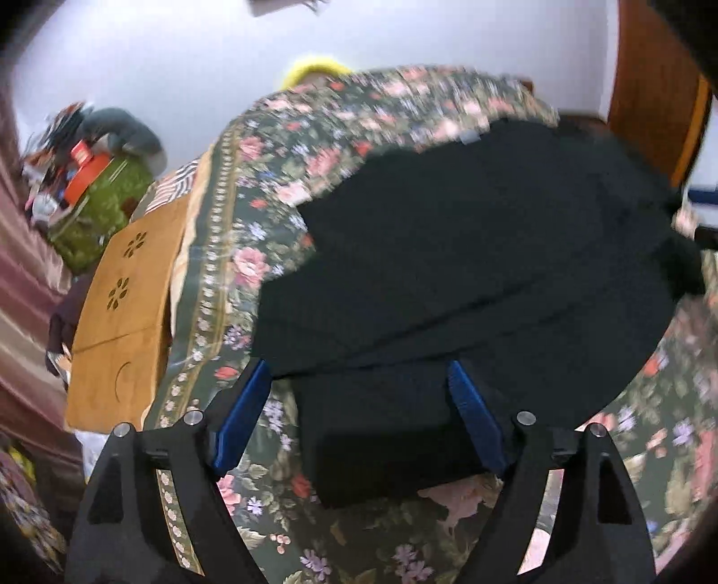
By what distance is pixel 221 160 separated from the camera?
444 millimetres

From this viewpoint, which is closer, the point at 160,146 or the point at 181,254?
the point at 181,254

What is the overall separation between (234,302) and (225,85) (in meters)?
1.23

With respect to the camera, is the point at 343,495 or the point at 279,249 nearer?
the point at 343,495

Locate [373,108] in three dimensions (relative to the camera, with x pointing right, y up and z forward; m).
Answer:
(0.027, 0.369, 0.477)

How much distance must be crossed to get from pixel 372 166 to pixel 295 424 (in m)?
0.26

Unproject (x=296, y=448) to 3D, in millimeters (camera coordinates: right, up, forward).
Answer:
(-43, -107, 162)

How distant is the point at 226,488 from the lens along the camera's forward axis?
15.9 centimetres

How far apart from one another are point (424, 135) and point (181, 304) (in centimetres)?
40.7

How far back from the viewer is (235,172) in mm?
420

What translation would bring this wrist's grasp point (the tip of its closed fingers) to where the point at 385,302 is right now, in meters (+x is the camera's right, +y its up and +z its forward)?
(0.016, 0.027, 0.039)

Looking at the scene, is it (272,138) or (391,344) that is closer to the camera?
(391,344)

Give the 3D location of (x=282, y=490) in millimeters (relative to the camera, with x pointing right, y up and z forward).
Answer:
(-57, -146, 157)

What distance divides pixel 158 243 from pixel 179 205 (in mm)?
115

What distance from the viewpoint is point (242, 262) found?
1.078 feet

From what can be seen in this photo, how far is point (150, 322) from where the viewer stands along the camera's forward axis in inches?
13.04

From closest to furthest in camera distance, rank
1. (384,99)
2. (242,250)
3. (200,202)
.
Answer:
(242,250) < (200,202) < (384,99)

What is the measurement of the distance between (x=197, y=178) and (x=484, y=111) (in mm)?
599

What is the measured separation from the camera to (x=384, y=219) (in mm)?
223

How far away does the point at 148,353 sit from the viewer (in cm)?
30.3

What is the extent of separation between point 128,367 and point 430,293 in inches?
16.80

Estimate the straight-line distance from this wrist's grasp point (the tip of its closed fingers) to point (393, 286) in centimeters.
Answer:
6.2

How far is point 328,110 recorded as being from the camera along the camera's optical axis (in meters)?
0.46

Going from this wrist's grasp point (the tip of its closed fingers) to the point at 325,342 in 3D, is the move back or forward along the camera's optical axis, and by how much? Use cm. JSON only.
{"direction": "forward", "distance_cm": 3.3}

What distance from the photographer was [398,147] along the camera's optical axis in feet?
1.23

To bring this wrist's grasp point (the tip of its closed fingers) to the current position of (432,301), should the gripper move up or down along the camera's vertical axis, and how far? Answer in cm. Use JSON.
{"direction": "up", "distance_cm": 2.8}

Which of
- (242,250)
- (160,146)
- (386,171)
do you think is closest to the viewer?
(386,171)
